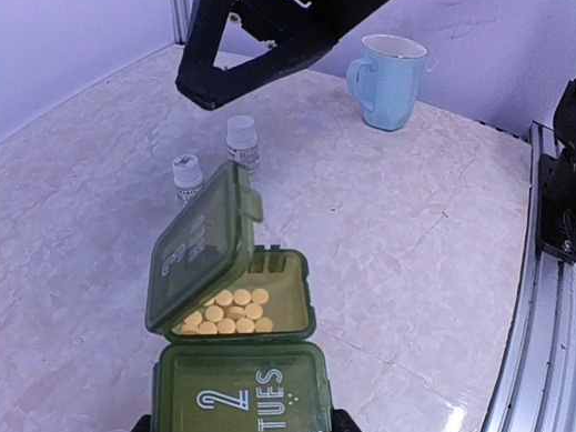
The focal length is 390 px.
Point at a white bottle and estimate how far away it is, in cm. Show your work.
Pixel: (242, 138)
Edges: (226, 144), (258, 144)
Span in pixels = 258 − 226 = 32 px
True span ≈ 3.3 cm
Distance = focal length × true span / span in pixels = 390 × 3.3 / 32 = 40.2 cm
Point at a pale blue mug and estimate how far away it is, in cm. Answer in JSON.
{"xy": [385, 77], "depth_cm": 41.1}
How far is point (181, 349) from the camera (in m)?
0.090
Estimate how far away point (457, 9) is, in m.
0.469
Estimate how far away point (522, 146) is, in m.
0.453
